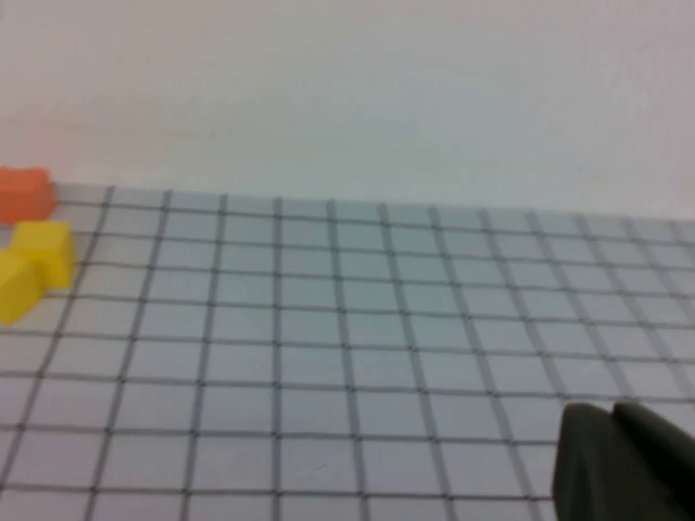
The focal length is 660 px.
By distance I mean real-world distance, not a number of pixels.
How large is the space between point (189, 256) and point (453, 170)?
25.5cm

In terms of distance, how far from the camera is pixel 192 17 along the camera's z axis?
0.511 m

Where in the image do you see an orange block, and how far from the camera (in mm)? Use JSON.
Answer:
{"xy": [24, 195], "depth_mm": 527}

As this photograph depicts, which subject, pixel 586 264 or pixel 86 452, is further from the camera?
pixel 586 264

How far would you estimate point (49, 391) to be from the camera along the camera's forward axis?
0.411m

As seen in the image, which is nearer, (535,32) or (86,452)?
(86,452)

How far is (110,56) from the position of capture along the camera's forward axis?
1.720ft

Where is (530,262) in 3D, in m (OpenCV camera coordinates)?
(0.166, -0.011, 0.592)

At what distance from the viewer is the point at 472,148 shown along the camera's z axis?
60.3cm

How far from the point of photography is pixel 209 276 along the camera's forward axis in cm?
51.8

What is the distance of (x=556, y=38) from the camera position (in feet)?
1.791

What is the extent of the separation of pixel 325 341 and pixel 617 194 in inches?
14.03

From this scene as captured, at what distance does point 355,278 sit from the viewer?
53.7 cm

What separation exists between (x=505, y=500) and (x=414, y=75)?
1.131 feet

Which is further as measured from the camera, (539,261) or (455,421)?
(539,261)

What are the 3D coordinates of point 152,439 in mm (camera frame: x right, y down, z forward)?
(-114, 97, 391)

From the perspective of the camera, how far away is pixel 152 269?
20.57 inches

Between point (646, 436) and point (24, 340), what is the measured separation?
1.401 ft
